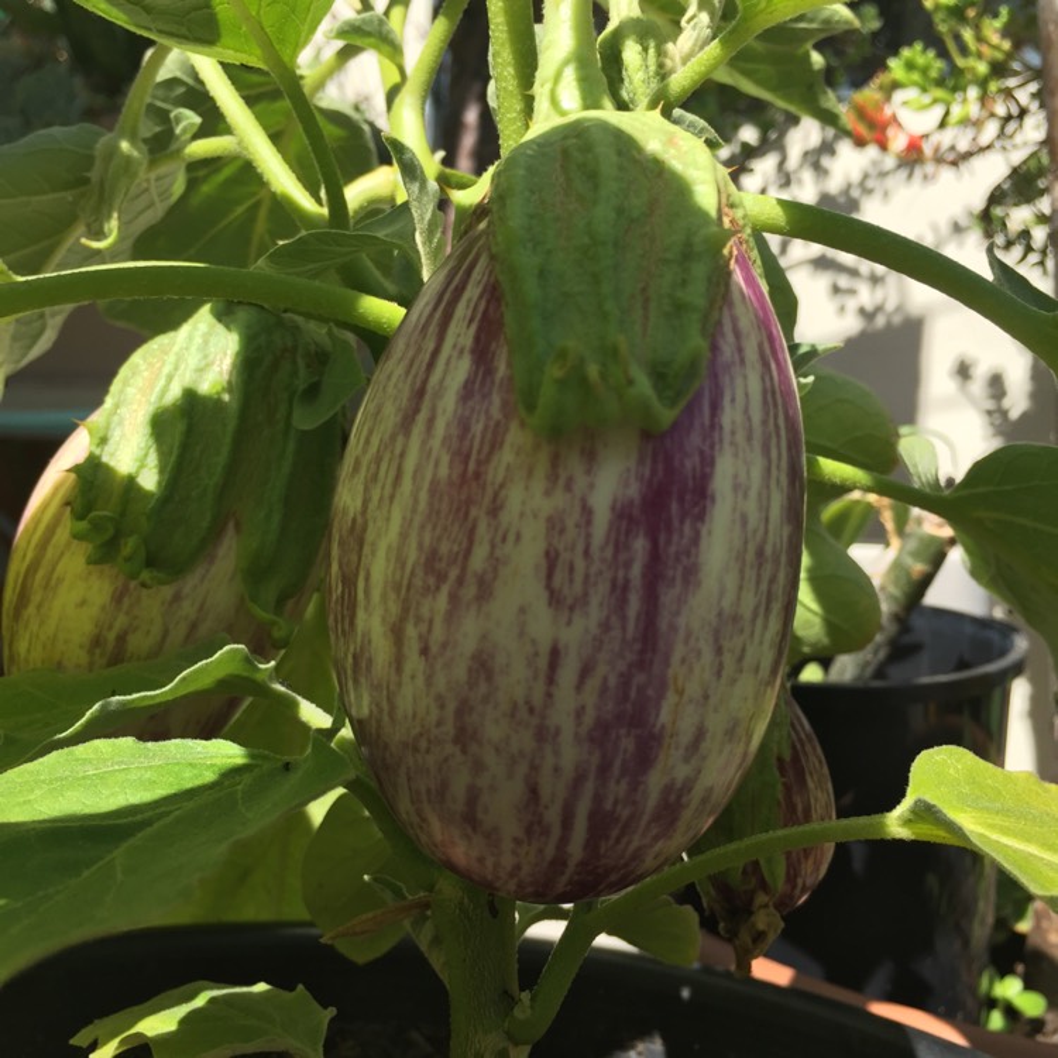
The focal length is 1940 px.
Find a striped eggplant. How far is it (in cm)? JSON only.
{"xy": [564, 581], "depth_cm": 37.5}
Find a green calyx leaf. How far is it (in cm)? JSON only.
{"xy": [217, 453], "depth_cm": 48.3}
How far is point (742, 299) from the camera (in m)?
0.392
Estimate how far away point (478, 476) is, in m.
0.380
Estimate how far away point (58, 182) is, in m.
0.576
